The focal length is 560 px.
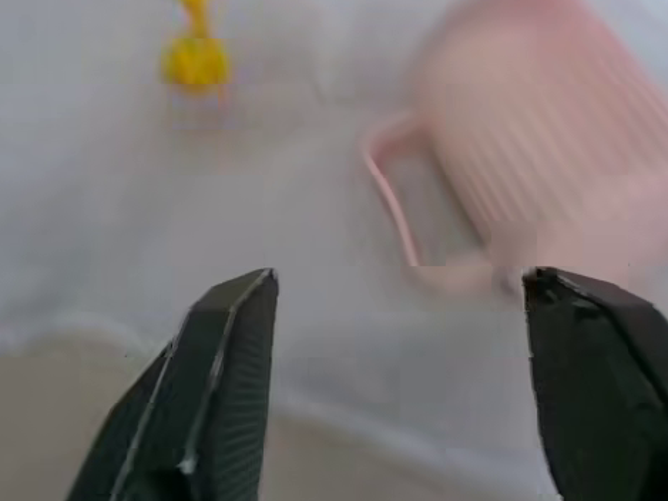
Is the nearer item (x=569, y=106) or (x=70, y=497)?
(x=70, y=497)

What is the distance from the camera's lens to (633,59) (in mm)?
166

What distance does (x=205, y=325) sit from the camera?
0.07 meters

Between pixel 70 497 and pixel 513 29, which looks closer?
pixel 70 497

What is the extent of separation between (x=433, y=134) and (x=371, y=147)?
27 millimetres

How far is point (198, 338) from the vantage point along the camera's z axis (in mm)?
72

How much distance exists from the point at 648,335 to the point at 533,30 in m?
0.14

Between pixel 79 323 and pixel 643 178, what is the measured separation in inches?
6.56

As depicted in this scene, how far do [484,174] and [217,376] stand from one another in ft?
0.42

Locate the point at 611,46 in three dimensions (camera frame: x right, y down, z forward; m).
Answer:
(0.085, -0.063, 0.167)

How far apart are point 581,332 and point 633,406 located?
0.051ft

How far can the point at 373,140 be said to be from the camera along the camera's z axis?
0.676ft

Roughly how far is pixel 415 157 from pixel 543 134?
0.05m

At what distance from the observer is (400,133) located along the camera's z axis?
202 millimetres

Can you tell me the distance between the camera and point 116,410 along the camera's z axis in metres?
0.07

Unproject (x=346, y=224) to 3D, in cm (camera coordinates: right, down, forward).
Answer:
(0.5, -0.9, 19.9)

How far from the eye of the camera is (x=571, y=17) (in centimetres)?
17.2

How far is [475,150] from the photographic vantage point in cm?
17.5

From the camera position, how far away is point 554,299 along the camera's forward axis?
8.8 centimetres

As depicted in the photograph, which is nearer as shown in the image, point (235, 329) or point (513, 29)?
point (235, 329)

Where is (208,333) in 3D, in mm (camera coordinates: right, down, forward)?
(-16, 11, 72)
